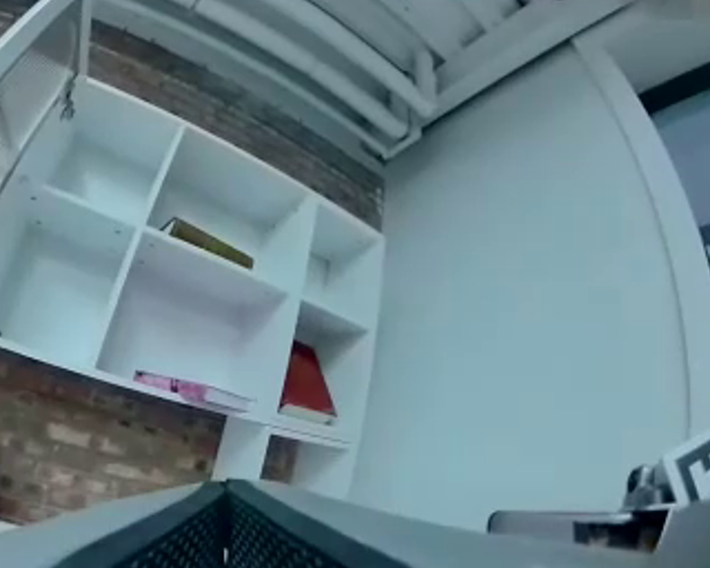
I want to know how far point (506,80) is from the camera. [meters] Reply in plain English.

It's roughly 1.44 m from the lens.

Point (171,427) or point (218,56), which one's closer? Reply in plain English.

Point (171,427) is the nearer one.

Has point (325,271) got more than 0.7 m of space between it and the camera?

Yes.

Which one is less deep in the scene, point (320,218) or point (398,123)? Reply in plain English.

Point (320,218).

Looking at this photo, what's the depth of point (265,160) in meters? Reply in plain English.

About 1.30 m from the camera.

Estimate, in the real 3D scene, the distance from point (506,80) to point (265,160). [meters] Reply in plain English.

Best guess: 1.13 m.

